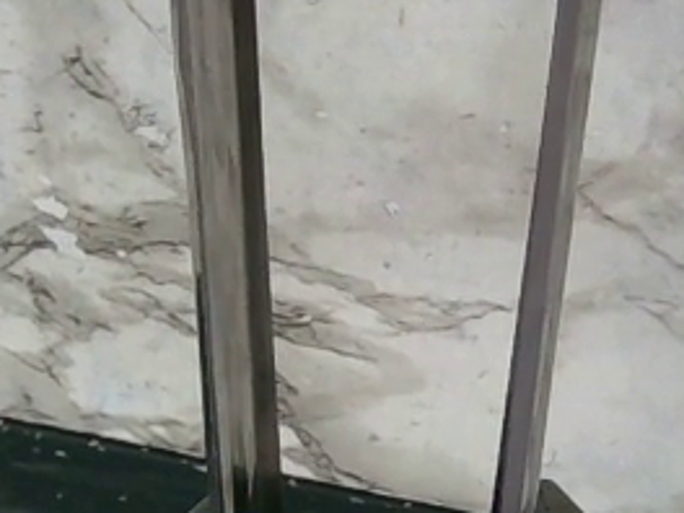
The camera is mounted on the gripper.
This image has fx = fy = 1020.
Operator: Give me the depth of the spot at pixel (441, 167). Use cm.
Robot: roughly 24.1 cm
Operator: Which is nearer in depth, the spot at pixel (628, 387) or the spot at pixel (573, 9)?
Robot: the spot at pixel (573, 9)
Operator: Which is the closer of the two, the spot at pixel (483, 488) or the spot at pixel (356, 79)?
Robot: the spot at pixel (356, 79)
